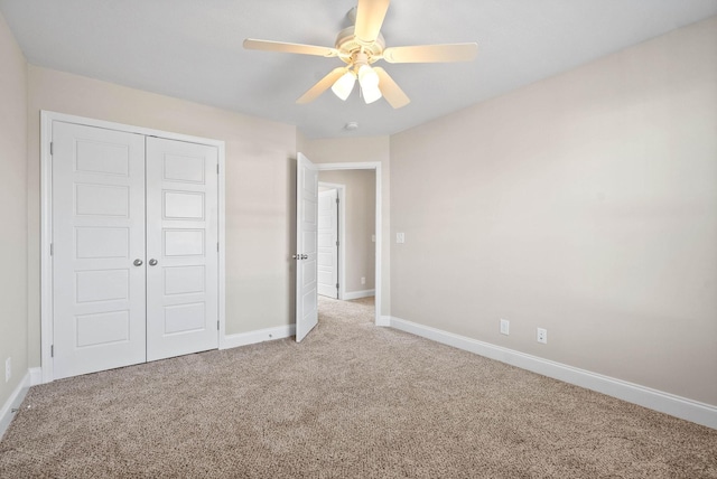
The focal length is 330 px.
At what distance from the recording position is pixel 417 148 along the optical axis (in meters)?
3.86

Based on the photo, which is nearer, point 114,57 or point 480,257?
point 114,57

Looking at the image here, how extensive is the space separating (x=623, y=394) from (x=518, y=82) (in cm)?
248

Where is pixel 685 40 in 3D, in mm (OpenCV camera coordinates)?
(2028, -1235, 2064)

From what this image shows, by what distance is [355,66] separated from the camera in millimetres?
1929

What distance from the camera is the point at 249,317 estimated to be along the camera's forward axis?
3564 mm

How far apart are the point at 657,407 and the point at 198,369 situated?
3.36 meters

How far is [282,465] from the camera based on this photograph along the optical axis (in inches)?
63.7

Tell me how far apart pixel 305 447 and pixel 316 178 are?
308cm

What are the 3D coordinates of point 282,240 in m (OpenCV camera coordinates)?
(-0.87, 0.01, 3.81)

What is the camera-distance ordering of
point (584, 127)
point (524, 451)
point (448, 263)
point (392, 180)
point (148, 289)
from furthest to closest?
point (392, 180), point (448, 263), point (148, 289), point (584, 127), point (524, 451)

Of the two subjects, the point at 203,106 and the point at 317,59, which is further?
the point at 203,106

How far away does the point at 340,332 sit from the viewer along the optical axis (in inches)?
155

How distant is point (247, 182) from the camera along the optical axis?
3.54 meters

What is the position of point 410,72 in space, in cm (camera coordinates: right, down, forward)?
(40, -129, 256)

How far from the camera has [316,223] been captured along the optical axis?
427 centimetres

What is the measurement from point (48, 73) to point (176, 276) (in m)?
1.87

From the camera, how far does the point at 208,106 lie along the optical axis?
3314 mm

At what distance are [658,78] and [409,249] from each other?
2541 millimetres

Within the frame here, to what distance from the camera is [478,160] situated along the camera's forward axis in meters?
3.24

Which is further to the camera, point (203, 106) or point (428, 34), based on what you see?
point (203, 106)

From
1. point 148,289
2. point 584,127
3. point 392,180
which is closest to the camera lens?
point 584,127

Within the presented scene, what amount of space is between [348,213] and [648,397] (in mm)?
4668
